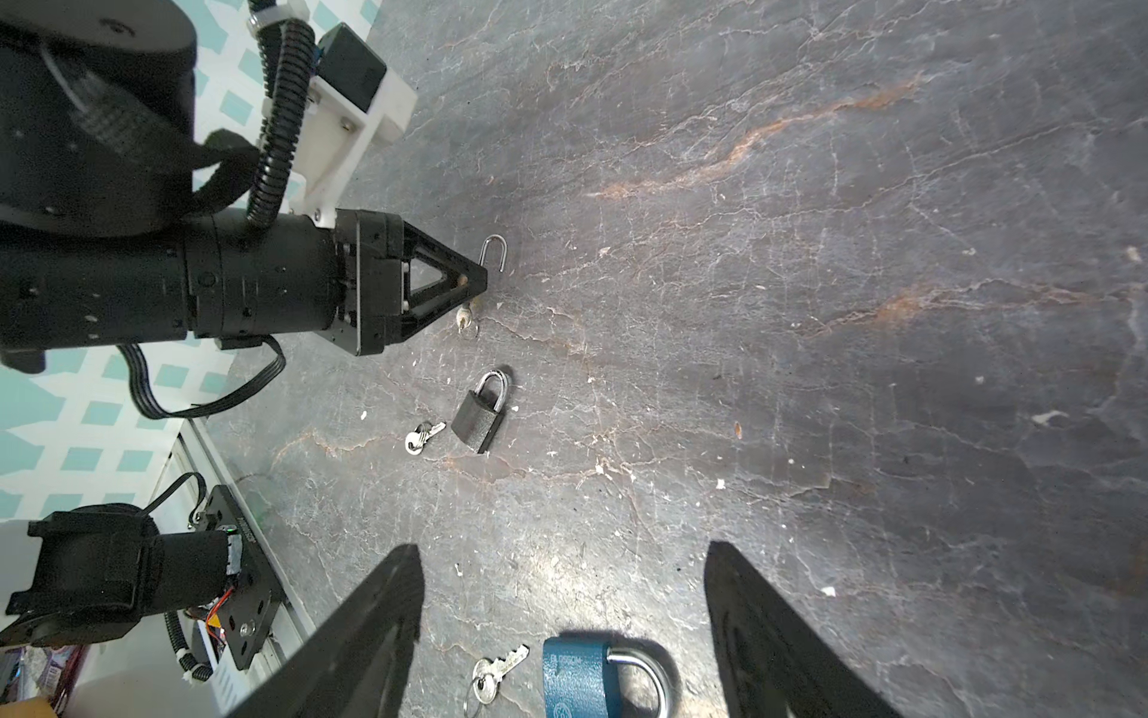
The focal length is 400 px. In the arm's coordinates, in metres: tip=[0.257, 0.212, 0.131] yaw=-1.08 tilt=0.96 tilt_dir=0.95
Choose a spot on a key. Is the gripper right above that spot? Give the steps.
Key: at (488, 671)
Where the gripper would land: (696, 538)
Gap right in the image ~ -0.128 m
Gap up in the image ~ -0.069 m
Image right, in the arm's axes = (cos(yaw), sin(yaw)) = (cos(-1.08), sin(-1.08)) = (0.471, -0.882)
Image up, in the arm's axes = (-sin(yaw), cos(yaw)) = (0.882, 0.471)
Move = gap right * image right + gap up * image up = -0.128 * (0.471, -0.882) + (-0.069) * (0.882, 0.471) = (-0.121, 0.080) m
Target = tip + move = (0.257, 0.212) + (-0.121, 0.080) = (0.136, 0.292) m
Distance to move = sqrt((-0.121)**2 + 0.080**2) = 0.145 m
Lined up (within 0.02 m)? 0.145 >= 0.02, so no
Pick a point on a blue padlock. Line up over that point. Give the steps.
Blue padlock: at (580, 662)
Where the gripper would land: (696, 538)
Gap right in the image ~ -0.058 m
Gap up in the image ~ -0.051 m
Image right, in the arm's axes = (cos(yaw), sin(yaw)) = (cos(-1.08), sin(-1.08)) = (0.471, -0.882)
Image up, in the arm's axes = (-sin(yaw), cos(yaw)) = (0.882, 0.471)
Move = gap right * image right + gap up * image up = -0.058 * (0.471, -0.882) + (-0.051) * (0.882, 0.471) = (-0.072, 0.027) m
Target = tip + move = (0.257, 0.212) + (-0.072, 0.027) = (0.185, 0.239) m
Distance to move = sqrt((-0.072)**2 + 0.027**2) = 0.077 m
Lined up before the move (within 0.02 m)? 0.077 >= 0.02, so no
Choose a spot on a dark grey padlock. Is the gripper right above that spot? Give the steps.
Dark grey padlock: at (480, 417)
Where the gripper would land: (696, 538)
Gap right in the image ~ -0.131 m
Gap up in the image ~ 0.067 m
Image right, in the arm's axes = (cos(yaw), sin(yaw)) = (cos(-1.08), sin(-1.08)) = (0.471, -0.882)
Image up, in the arm's axes = (-sin(yaw), cos(yaw)) = (0.882, 0.471)
Move = gap right * image right + gap up * image up = -0.131 * (0.471, -0.882) + 0.067 * (0.882, 0.471) = (-0.003, 0.147) m
Target = tip + move = (0.257, 0.212) + (-0.003, 0.147) = (0.254, 0.359) m
Distance to move = sqrt((-0.003)**2 + 0.147**2) = 0.147 m
Lined up (within 0.02 m)? 0.147 >= 0.02, so no
